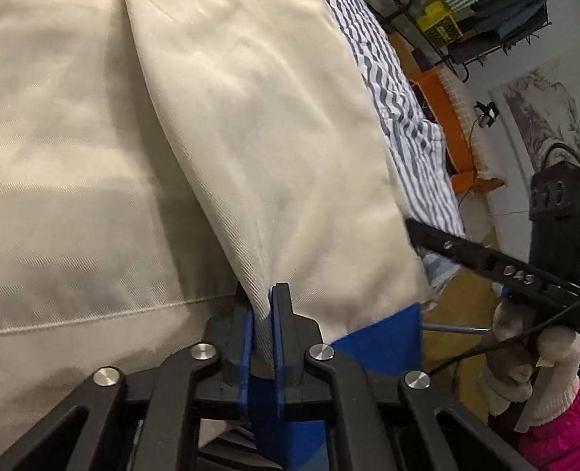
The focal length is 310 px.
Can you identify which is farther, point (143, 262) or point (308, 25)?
point (308, 25)

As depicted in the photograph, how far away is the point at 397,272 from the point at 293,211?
3.76 inches

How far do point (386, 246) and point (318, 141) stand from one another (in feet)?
0.27

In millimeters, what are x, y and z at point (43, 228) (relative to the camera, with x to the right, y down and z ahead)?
(-80, -1, 77)

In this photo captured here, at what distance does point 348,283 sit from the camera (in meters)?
0.17

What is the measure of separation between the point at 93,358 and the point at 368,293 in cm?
14.6

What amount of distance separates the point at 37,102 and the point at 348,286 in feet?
0.57

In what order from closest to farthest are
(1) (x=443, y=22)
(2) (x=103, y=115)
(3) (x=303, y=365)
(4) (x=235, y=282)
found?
(3) (x=303, y=365)
(2) (x=103, y=115)
(4) (x=235, y=282)
(1) (x=443, y=22)

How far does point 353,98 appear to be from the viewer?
0.22m

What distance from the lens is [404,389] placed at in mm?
68

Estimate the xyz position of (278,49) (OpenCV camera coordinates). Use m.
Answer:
(-0.005, -0.123, 0.179)

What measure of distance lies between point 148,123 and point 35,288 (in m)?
0.08

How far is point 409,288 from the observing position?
209 mm

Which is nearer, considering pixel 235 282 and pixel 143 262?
pixel 143 262

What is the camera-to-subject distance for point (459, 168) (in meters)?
1.56

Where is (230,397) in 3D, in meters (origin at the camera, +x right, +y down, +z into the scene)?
(-0.014, 0.041, 0.069)

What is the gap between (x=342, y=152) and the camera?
0.20 m

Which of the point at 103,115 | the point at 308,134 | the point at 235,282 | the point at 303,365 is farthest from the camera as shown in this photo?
the point at 308,134

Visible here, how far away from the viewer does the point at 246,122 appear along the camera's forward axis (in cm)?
14.3

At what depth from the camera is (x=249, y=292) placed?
11.1 cm

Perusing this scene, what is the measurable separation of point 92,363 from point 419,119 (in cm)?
42.0

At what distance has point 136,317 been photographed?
0.323ft

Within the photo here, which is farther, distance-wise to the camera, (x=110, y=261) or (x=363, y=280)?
(x=363, y=280)
